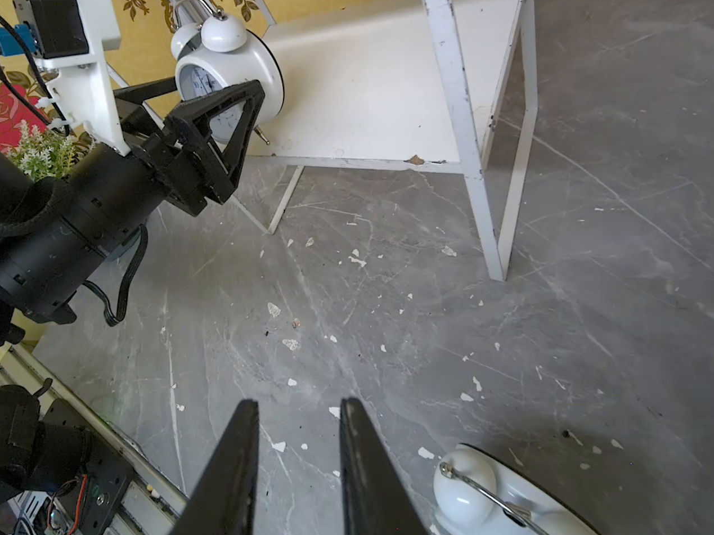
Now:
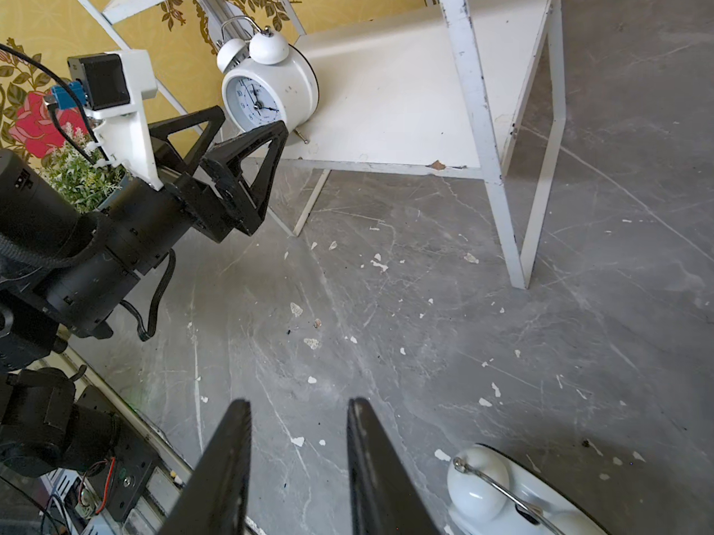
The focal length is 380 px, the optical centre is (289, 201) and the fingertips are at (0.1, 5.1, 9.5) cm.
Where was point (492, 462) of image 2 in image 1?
[478, 464]
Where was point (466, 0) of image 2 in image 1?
out of view
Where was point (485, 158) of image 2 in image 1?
[465, 152]
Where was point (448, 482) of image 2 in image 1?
[434, 484]
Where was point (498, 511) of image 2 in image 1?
[486, 516]
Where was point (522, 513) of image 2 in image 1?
[509, 516]
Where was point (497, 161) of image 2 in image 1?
[477, 155]
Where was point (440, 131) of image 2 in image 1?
[417, 124]
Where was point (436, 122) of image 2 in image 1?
[413, 115]
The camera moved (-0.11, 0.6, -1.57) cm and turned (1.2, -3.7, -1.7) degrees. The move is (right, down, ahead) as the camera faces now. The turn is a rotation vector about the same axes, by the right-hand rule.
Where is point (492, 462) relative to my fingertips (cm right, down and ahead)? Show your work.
In image 1: (478, 464)
Lens distortion: small
Without the rotation = (478, 464) rotated by (-1.2, 3.7, 1.7) degrees = (504, 492)
Parallax in y = 492 - 462 = 30 px
Pixels from centre = 492 - 201 = 291 px
Depth = (focal length * move down - pixels from centre * move ahead) / parallax = (380 * 0.6 - 291 * (-1.57)) / 30 = (228 - (-456.87)) / 30 = 684.87 / 30 = 22.8 cm
Right of the camera ≈ 12.1 cm
Down from the camera ≈ 14.6 cm
From the fingertips = (right, down, depth) - fingertips = (12.1, 14.6, 22.8) - (0.1, 5.1, 9.5) = (12.0, 9.5, 13.3) cm
Between the fingers? no
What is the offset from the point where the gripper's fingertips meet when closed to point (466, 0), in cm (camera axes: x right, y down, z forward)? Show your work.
In image 1: out of view, so can't triangulate
Depth by eye ≈ 16.7 cm
Right of the camera ≈ 7.7 cm
Down from the camera ≈ -8.3 cm
From the fingertips = (right, down, depth) - fingertips = (7.7, -8.3, 16.7) - (0.1, 5.1, 9.5) = (7.6, -13.4, 7.2) cm
Between the fingers? no
